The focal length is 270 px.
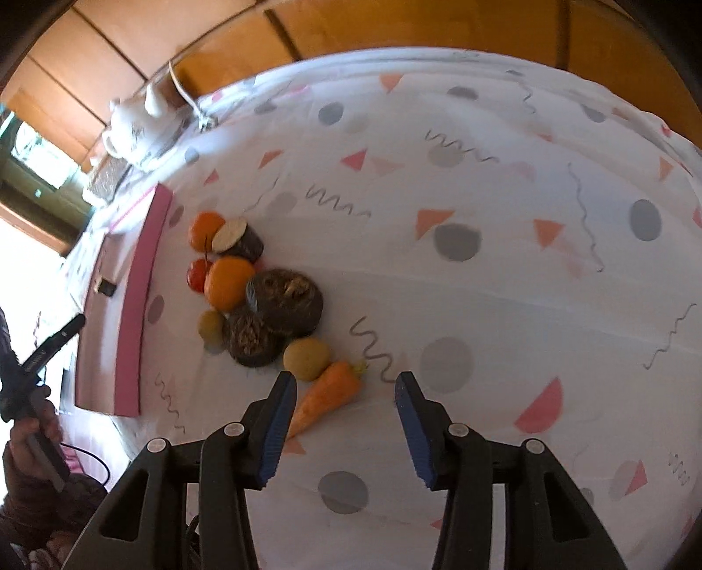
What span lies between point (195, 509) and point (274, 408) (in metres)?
0.155

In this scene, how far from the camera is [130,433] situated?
0.193m

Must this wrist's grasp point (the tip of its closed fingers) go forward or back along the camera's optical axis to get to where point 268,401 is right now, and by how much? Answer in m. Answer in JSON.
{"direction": "back", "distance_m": 0.038}

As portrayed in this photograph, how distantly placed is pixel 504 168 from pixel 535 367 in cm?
14.7

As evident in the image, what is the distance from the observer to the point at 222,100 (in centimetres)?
34.9

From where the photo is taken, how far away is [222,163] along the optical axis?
27.3 cm

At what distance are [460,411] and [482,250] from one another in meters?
0.097

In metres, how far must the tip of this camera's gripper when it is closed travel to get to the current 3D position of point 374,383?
0.025

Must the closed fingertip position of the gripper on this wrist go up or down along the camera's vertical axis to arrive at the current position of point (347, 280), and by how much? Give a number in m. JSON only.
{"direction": "up", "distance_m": 0.053}

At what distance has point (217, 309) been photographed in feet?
0.570

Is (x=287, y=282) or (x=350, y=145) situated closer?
(x=287, y=282)

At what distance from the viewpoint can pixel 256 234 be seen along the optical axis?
203mm

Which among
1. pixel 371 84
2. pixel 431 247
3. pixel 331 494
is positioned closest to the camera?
pixel 331 494

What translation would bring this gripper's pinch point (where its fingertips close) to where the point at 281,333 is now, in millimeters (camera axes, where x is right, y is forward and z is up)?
(-37, 19, 21)

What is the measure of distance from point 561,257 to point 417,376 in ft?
0.402

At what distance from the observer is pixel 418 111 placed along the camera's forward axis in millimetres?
197

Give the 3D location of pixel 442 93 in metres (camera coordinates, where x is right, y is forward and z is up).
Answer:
(0.091, 0.181, 0.200)

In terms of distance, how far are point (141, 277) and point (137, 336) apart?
6.6 centimetres

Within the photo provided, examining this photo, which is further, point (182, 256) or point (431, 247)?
point (182, 256)

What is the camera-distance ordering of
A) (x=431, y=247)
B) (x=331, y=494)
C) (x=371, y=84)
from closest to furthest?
(x=331, y=494)
(x=431, y=247)
(x=371, y=84)

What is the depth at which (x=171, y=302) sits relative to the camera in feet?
0.725

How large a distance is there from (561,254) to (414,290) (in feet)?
0.343

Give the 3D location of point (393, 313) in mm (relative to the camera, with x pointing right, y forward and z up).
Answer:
(28, 157, -4)

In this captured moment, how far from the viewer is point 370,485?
0.125 metres

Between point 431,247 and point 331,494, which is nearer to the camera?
point 331,494

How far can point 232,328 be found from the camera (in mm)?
164

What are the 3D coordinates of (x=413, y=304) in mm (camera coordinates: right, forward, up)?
(40, 154, 1)
